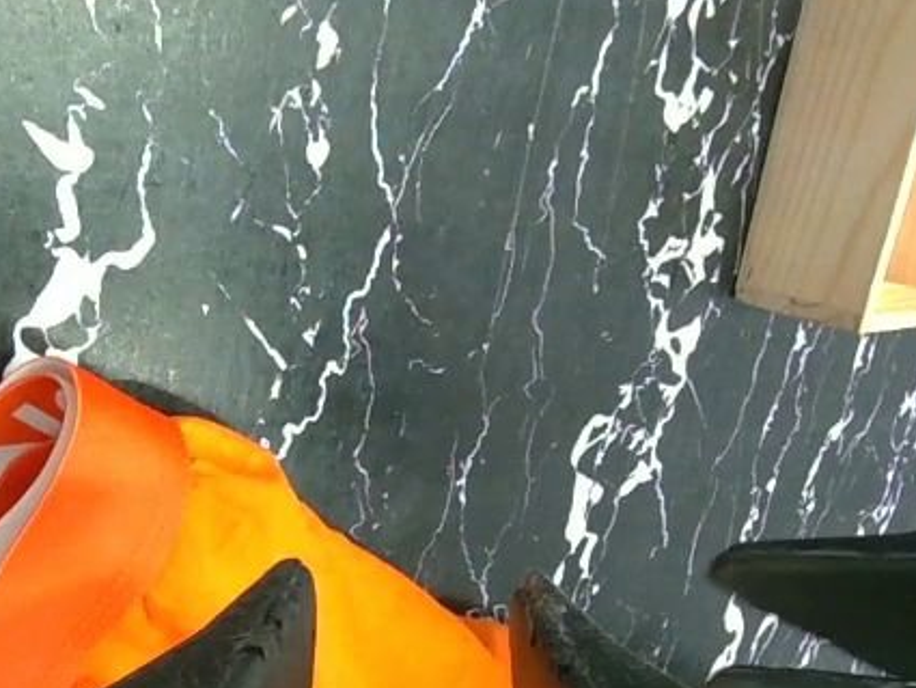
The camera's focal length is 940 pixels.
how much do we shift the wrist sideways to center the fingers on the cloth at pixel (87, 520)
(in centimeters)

Should be 5.7 cm to the left.

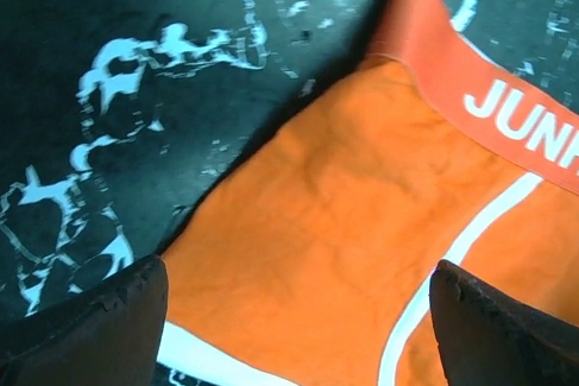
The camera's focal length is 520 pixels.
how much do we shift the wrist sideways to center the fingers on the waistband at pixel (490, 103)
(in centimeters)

Should be 7.6 cm to the right.

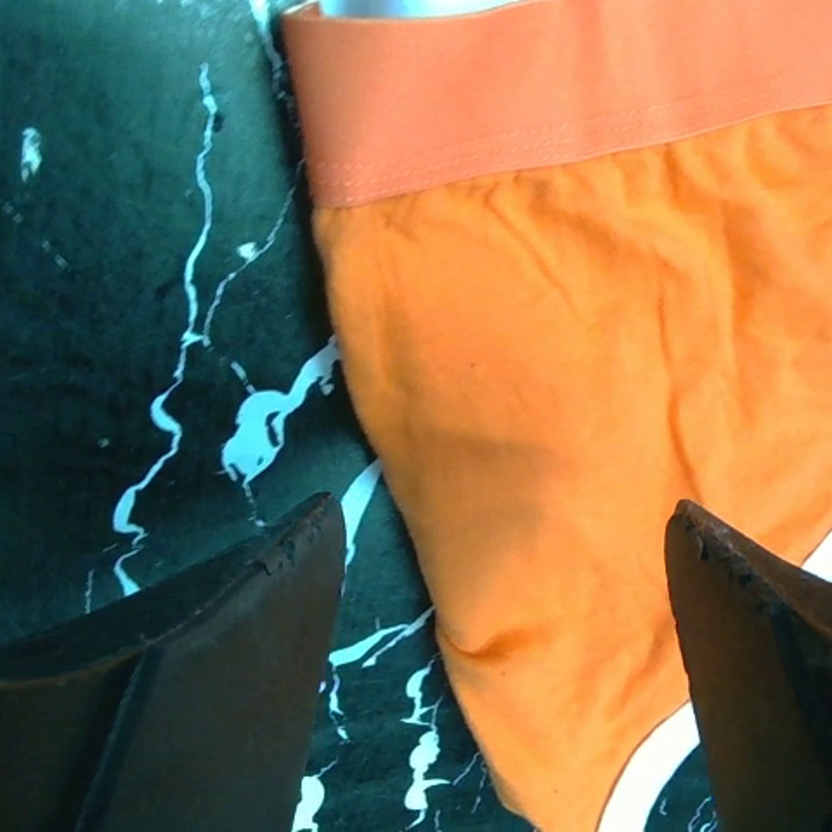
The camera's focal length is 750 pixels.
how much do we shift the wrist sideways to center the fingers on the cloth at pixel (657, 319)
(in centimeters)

Should be 3.6 cm to the right.

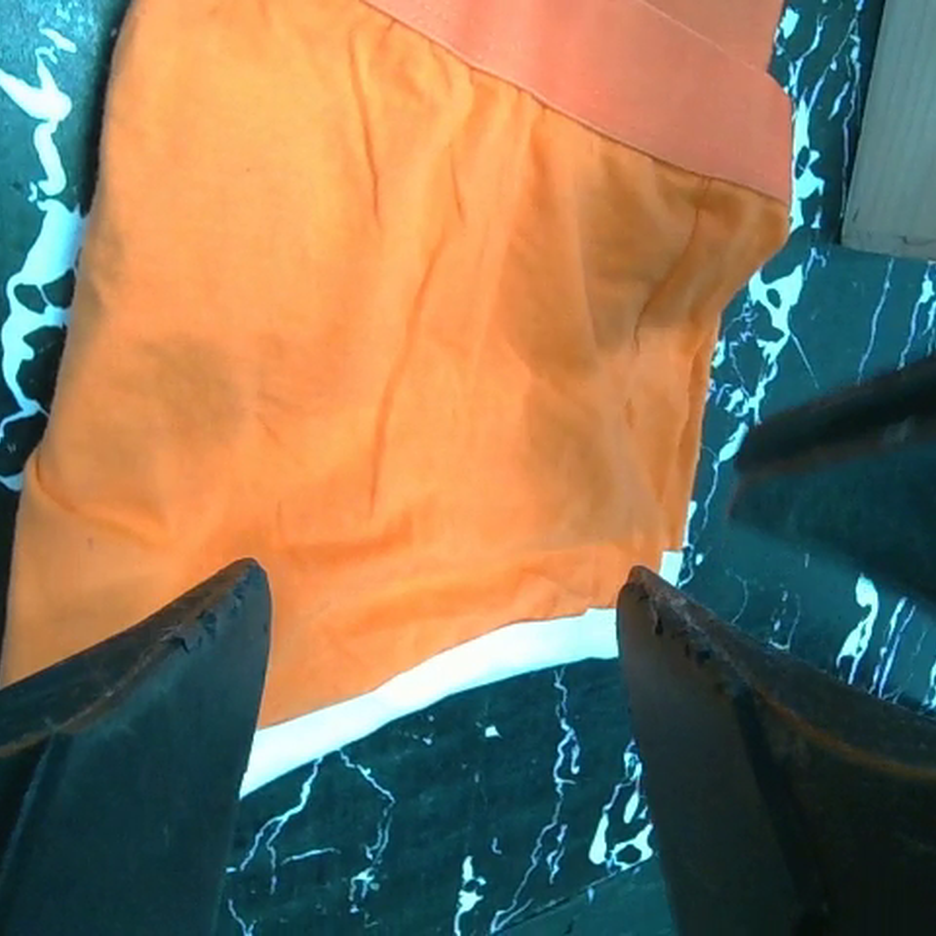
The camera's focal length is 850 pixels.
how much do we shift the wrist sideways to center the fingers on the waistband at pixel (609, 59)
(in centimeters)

Should be 3.9 cm to the right.

